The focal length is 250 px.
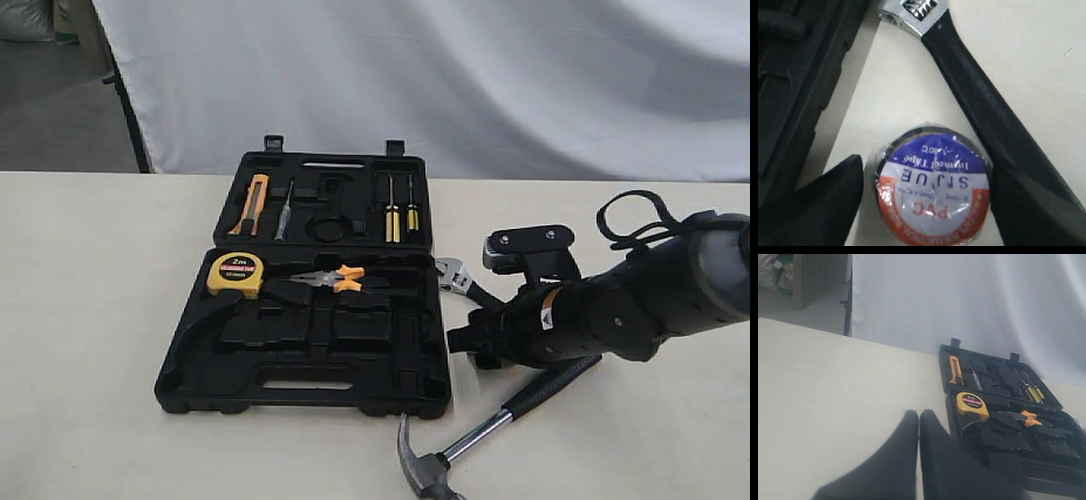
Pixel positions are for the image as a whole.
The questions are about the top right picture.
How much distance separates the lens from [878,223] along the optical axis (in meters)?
0.125

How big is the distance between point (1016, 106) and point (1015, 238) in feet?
0.220

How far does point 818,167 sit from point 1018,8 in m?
0.144

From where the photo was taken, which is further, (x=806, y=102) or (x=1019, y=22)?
(x=1019, y=22)

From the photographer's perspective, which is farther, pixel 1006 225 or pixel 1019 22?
pixel 1019 22

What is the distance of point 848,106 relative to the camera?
0.468ft

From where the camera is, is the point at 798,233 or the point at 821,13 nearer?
the point at 798,233

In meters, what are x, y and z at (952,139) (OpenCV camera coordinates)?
(0.013, 0.012, 0.110)

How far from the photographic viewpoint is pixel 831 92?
129mm

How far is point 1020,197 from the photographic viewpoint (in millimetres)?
90

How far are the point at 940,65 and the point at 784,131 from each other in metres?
0.085

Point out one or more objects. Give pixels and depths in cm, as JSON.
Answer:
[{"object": "blue-white-red PVC tape roll", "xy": [932, 187], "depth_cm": 10.4}, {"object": "black-handled adjustable wrench", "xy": [978, 98], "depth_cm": 13.3}]

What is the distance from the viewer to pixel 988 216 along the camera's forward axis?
0.123 metres

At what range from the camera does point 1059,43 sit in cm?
14.3

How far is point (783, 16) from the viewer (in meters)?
0.129

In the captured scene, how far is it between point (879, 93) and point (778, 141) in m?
0.055

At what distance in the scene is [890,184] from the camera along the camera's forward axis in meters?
0.104

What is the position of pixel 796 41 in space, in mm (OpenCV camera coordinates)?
(-64, -36, 130)
